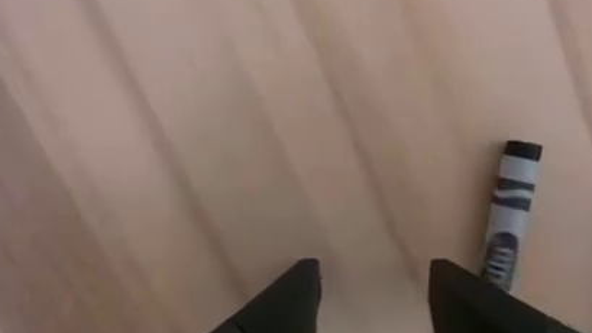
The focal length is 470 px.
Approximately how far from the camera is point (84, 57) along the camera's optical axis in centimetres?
10.2

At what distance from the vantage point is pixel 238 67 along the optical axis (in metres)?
0.104

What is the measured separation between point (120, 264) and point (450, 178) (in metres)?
0.077

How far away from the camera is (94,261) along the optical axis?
4.14 inches

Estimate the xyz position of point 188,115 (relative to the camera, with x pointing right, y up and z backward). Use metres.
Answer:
(-0.023, 0.011, -0.104)

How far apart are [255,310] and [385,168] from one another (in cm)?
4.7

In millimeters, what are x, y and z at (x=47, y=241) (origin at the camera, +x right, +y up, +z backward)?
(-54, -16, -104)

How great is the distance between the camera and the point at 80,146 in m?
0.103

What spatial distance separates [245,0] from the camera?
103 mm

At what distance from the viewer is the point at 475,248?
11.0cm

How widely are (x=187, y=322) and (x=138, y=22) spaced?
0.217 ft

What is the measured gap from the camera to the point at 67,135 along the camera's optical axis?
10.3 cm

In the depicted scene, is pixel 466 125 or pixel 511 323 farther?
pixel 466 125

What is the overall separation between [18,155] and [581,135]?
0.419 ft

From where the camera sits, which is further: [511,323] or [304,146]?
[304,146]

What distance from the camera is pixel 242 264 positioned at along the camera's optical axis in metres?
0.107

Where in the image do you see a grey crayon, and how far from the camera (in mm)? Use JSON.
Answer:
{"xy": [504, 228], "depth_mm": 107}
